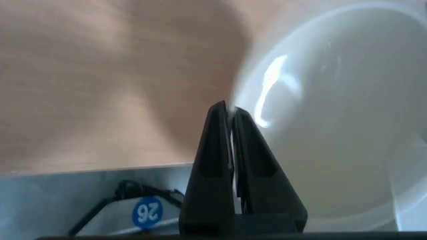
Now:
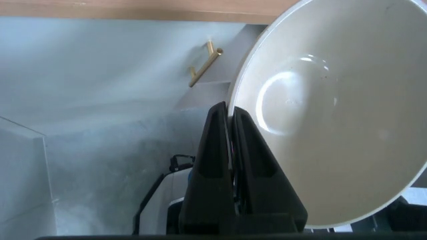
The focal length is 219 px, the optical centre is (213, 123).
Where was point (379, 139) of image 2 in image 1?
out of view
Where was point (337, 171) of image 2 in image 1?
out of view
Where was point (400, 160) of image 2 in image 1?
out of view
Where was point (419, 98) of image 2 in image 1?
out of view
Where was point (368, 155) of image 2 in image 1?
out of view
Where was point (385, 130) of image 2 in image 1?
out of view
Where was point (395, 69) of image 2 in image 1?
out of view
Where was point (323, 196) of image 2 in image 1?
out of view
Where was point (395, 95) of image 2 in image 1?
out of view
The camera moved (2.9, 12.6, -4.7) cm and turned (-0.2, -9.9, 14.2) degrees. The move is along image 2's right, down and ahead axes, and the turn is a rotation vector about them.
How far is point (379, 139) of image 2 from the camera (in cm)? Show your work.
In image 1: out of view, so can't triangulate
Depth ≈ 18.1 cm
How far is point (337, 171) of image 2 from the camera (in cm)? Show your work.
In image 1: out of view, so can't triangulate
Depth ≈ 18.6 cm
